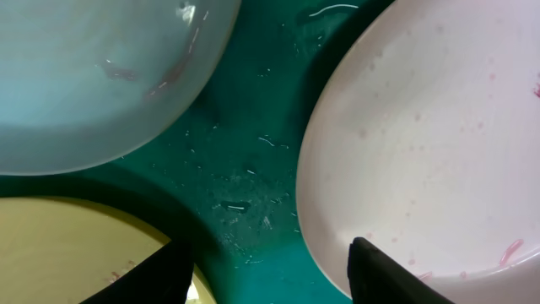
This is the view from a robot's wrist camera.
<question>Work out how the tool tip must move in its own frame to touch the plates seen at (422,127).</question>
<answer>0.074 metres to the right, then 0.026 metres up, then 0.053 metres forward</answer>
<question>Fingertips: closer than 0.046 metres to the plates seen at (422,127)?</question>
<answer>nope</answer>
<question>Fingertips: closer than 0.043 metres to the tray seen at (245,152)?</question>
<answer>nope</answer>
